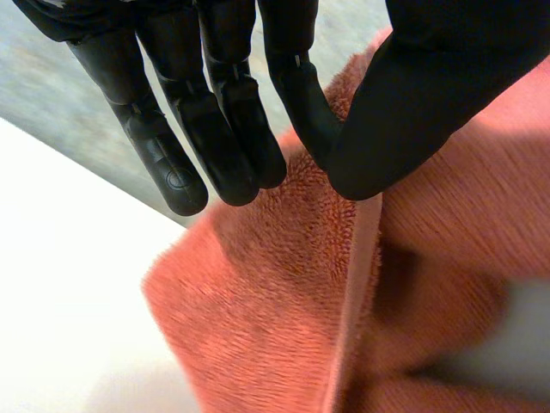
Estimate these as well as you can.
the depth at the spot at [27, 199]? 418 mm
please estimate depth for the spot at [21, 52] 422 mm
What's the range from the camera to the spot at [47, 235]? 420 mm
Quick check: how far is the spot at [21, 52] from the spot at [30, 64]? 15 mm
